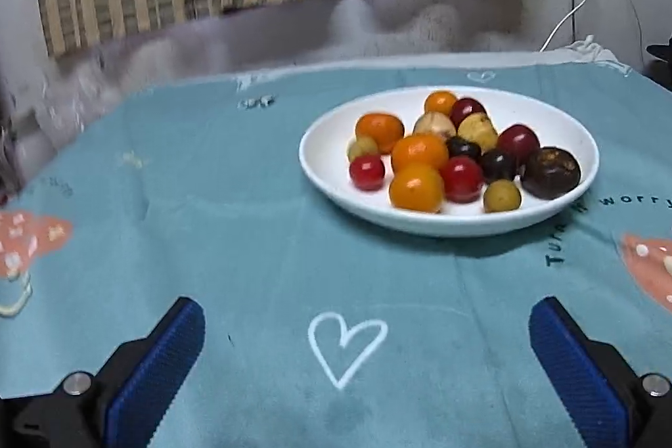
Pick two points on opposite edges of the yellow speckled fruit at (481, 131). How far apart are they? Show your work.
Actual size ≈ 3.5 cm
Endpoints: (463, 119), (497, 142)
Size in the image = √((497 - 463)² + (142 - 119)²) = 41 px
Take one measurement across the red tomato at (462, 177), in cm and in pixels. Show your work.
Actual size ≈ 3.4 cm
Endpoints: (458, 156), (467, 202)
Size in the image = √((467 - 458)² + (202 - 156)²) = 47 px
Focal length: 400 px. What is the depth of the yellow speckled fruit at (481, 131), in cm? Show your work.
Distance = focal length × actual size / size in the image = 400 × 3.5 / 41 = 34.1 cm
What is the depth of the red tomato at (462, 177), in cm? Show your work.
Distance = focal length × actual size / size in the image = 400 × 3.4 / 47 = 28.9 cm
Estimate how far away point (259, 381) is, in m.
0.182
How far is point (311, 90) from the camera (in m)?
0.529
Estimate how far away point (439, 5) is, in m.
1.052
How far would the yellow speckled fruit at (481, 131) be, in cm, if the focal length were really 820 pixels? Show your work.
Distance = focal length × actual size / size in the image = 820 × 3.5 / 41 = 70.0 cm
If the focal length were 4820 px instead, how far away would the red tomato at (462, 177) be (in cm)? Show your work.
Distance = focal length × actual size / size in the image = 4820 × 3.4 / 47 = 348.7 cm
